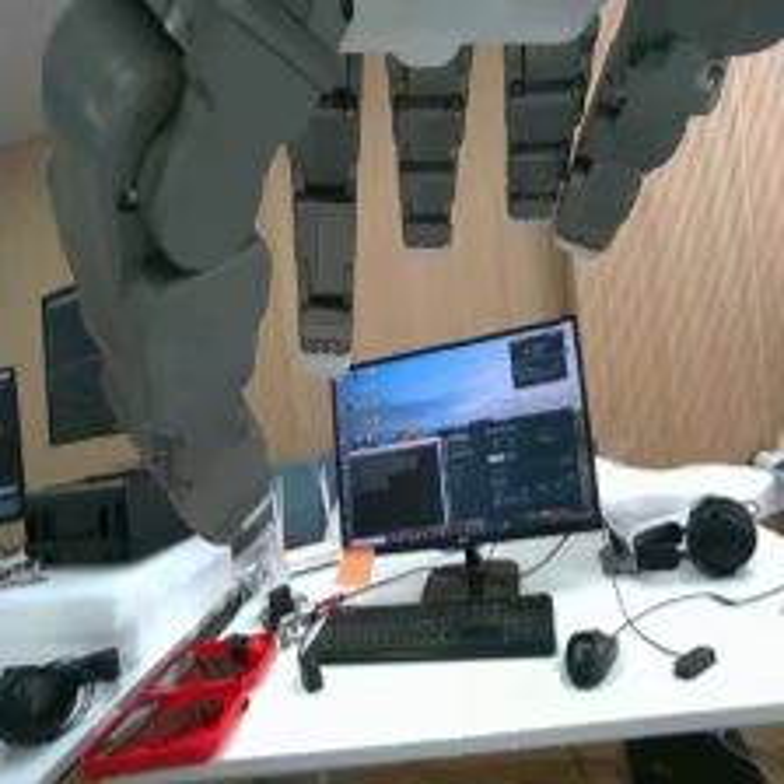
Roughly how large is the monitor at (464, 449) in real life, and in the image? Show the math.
Physical size ≈ 53.7 cm
Endpoints: (341, 467), (590, 432)
Size in the image = √((590 − 341)² + (467 − 432)²) = 251 px
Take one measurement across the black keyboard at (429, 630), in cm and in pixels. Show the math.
Physical size ≈ 42.8 cm
Endpoints: (319, 636), (550, 625)
Size in the image = √((550 − 319)² + (636 − 625)²) = 231 px
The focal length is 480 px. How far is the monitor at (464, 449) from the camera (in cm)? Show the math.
Depth = focal length × physical size ÷ size in the image = 480 × 53.7 ÷ 251 = 102.7 cm
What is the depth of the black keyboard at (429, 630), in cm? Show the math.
Depth = focal length × physical size ÷ size in the image = 480 × 42.8 ÷ 231 = 88.9 cm
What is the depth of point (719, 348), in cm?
235.1
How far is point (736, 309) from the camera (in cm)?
234.3
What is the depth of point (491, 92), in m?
2.724
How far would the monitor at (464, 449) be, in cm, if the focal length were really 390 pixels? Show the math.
Depth = focal length × physical size ÷ size in the image = 390 × 53.7 ÷ 251 = 83.4 cm
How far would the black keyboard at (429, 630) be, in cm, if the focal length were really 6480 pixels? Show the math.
Depth = focal length × physical size ÷ size in the image = 6480 × 42.8 ÷ 231 = 1200.6 cm
